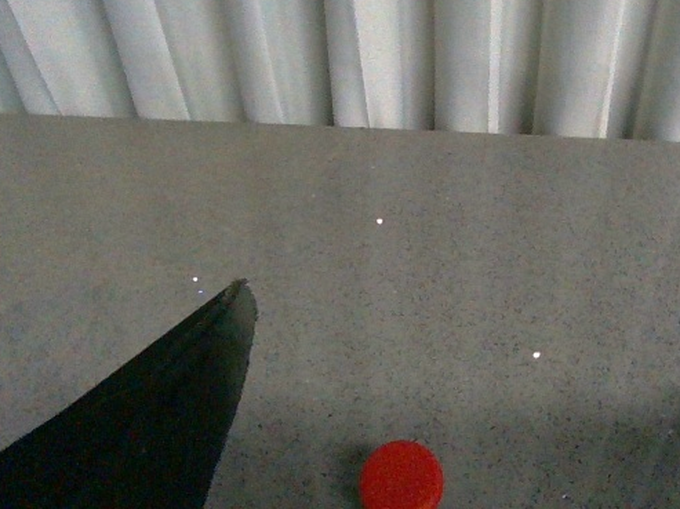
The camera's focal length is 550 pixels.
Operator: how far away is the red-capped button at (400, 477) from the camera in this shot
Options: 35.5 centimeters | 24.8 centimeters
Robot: 24.8 centimeters
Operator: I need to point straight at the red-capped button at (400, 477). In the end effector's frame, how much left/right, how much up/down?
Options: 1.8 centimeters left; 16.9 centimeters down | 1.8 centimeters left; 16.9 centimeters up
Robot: 1.8 centimeters left; 16.9 centimeters down
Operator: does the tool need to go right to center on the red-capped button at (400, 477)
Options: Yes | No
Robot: No
